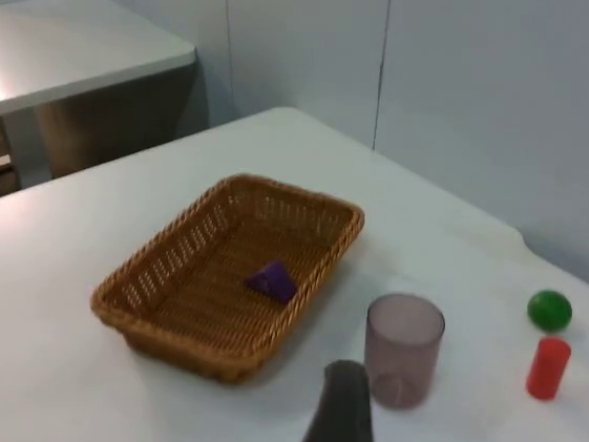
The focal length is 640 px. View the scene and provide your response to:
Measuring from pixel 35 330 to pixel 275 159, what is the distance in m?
0.455

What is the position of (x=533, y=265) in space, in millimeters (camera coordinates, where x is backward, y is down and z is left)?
(-793, 55, -296)

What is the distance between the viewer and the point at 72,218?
2.815 feet

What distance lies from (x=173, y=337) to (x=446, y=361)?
0.279 m

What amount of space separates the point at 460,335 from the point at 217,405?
0.270 m

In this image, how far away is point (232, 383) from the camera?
0.625m

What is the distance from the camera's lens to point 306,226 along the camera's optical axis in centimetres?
80.7

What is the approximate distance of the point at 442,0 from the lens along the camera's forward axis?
2.659ft

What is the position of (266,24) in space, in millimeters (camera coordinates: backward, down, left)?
(-1133, -344, 49)

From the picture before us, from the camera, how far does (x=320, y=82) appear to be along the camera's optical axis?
1.072 m

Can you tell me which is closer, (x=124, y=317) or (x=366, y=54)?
(x=124, y=317)

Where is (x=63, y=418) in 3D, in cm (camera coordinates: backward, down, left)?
(-59.2, 18.2, 21.2)

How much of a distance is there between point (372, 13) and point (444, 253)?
0.360 meters

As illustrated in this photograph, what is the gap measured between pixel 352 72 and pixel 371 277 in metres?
0.379

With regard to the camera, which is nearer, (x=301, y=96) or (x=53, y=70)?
(x=301, y=96)

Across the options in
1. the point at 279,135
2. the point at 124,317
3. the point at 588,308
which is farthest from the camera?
the point at 279,135

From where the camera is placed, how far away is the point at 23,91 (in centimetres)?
117.5

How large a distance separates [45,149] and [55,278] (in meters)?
0.640

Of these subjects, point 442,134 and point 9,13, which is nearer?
point 442,134

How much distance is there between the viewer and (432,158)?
0.932 metres

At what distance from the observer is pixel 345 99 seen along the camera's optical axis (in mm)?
1037

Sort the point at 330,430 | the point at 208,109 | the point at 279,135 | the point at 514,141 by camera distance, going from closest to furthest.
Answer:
the point at 330,430
the point at 514,141
the point at 279,135
the point at 208,109

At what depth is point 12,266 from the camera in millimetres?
774
